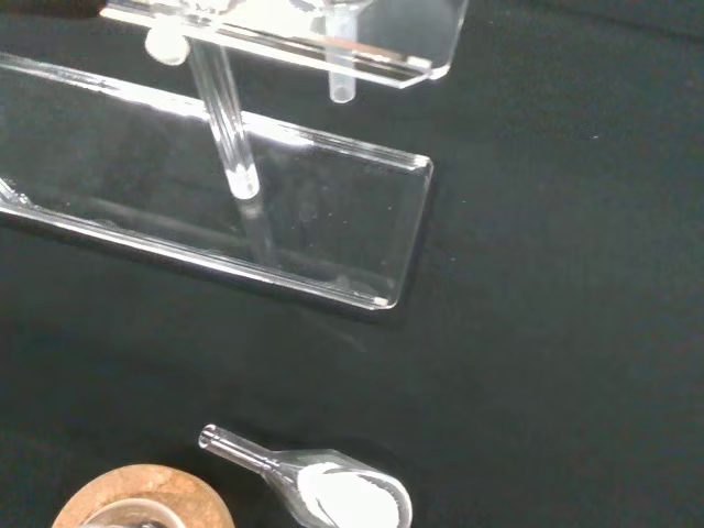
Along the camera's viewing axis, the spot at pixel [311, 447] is 0.332 m out.
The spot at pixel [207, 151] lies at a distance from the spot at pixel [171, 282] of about 0.083 m.
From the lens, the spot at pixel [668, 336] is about 0.359 m away.
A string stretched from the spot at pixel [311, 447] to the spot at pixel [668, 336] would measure 0.196 m.
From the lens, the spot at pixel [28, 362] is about 0.345 m away.
